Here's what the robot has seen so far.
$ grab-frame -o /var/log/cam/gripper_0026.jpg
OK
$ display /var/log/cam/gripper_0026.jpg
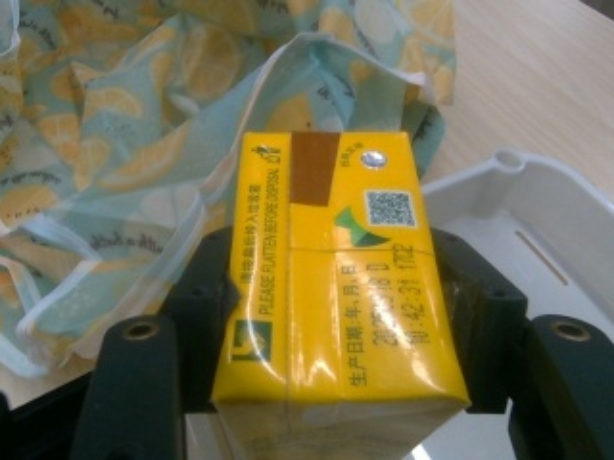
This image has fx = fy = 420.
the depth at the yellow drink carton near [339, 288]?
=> 79 millimetres
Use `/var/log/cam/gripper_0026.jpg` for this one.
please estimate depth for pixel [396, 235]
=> 86 millimetres
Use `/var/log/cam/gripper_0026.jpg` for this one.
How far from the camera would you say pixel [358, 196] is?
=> 91 millimetres
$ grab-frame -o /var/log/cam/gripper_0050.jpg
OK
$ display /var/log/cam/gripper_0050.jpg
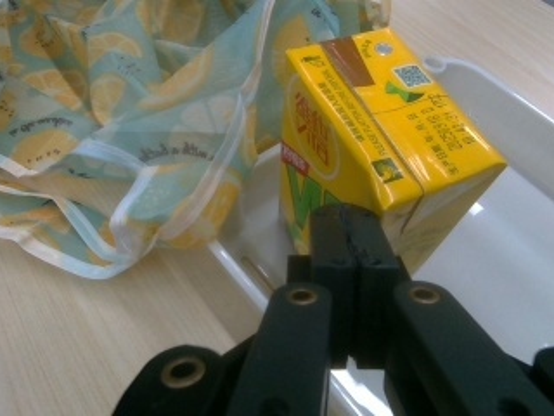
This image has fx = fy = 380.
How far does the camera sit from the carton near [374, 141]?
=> 112 millimetres
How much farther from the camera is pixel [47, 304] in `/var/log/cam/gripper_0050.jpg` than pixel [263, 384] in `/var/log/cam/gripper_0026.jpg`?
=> 114 millimetres
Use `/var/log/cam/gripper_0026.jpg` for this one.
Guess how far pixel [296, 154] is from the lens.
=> 98 millimetres
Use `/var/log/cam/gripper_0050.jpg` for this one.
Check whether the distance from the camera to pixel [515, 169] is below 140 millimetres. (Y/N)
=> N
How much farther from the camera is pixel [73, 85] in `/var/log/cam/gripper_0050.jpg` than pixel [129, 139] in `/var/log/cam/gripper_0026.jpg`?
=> 61 millimetres
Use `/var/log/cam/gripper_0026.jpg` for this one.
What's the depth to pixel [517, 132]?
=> 276 millimetres
